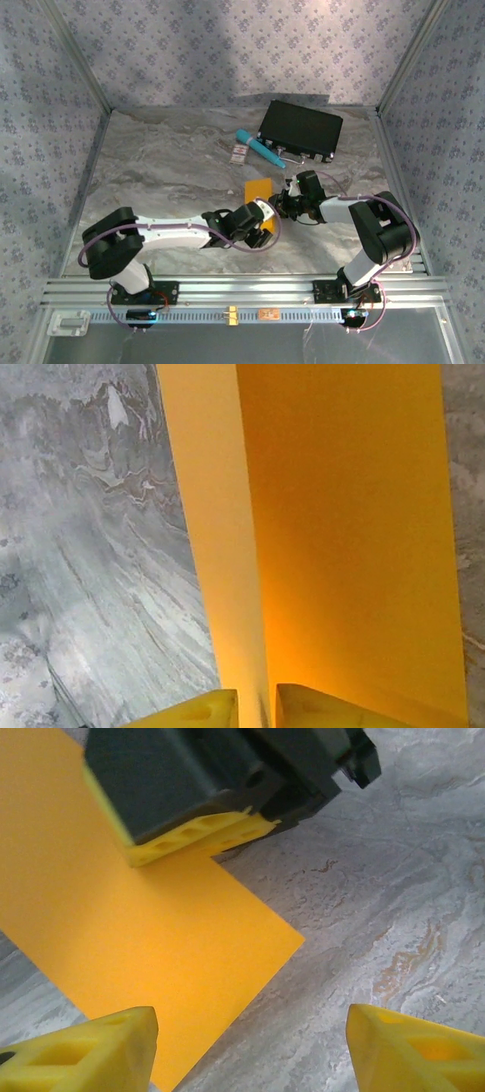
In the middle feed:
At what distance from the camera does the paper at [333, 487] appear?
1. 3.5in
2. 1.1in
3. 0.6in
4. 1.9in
1
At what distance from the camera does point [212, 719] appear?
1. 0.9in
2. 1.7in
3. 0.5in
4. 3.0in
4
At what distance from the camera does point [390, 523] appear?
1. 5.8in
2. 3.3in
2
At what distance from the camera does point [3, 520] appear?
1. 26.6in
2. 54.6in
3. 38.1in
1
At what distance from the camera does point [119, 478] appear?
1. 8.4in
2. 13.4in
1
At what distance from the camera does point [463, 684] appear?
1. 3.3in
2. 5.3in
1
